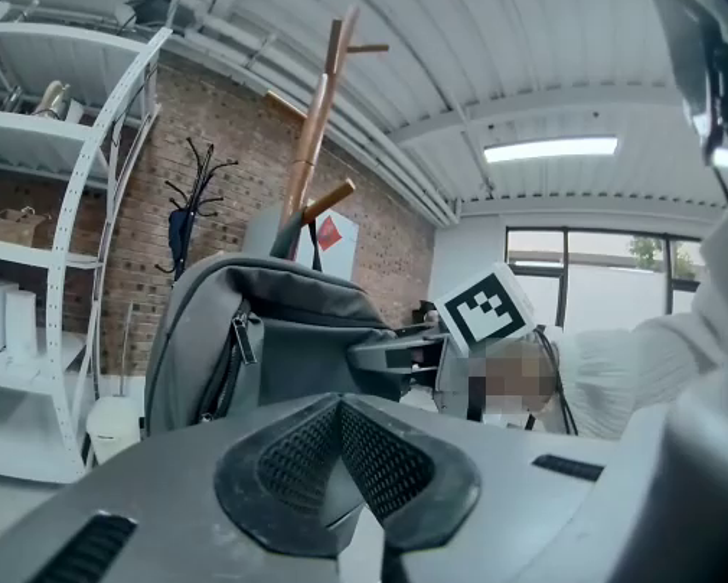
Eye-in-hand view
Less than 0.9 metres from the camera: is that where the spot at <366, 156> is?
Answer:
No.
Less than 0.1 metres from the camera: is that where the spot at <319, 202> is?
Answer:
No.
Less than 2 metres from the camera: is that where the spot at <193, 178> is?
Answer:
Yes.
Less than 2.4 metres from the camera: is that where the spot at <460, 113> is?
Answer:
Yes.
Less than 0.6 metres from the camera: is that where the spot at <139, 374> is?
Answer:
No.
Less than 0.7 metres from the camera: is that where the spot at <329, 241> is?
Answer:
No.
